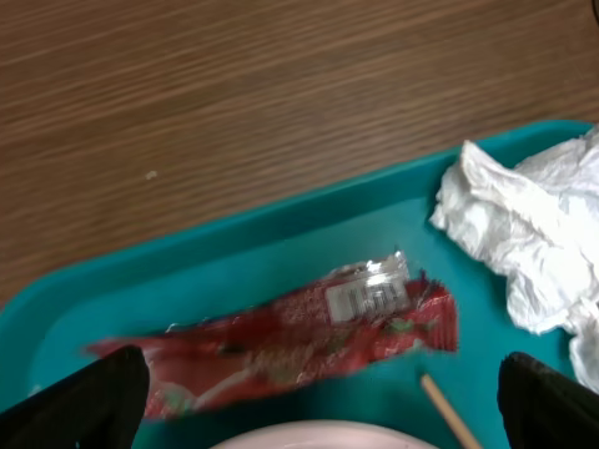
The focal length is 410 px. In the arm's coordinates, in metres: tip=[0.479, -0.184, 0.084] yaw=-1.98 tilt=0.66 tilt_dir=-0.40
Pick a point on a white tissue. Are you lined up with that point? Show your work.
White tissue: at (562, 218)
Where the gripper would land if it went straight down: (323, 350)
Gap right in the picture ≈ 0.089 m
Gap up in the picture ≈ 0.047 m
Picture right, in the arm's axes = (cos(yaw), sin(yaw)) = (cos(-1.98), sin(-1.98)) = (-0.398, -0.917)
Picture up, in the arm's axes = (-sin(yaw), cos(yaw)) = (0.917, -0.398)
Move = gap right × picture right + gap up × picture up = 0.089 × (-0.398, -0.917) + 0.047 × (0.917, -0.398) = (0.008, -0.100) m
Target = tip + move = (0.479, -0.184) + (0.008, -0.100) = (0.487, -0.284) m
Length of the move = √(0.008² + (-0.100)²) = 0.100 m
Lined up (within 0.02 m)? 0.100 ≥ 0.02, so no
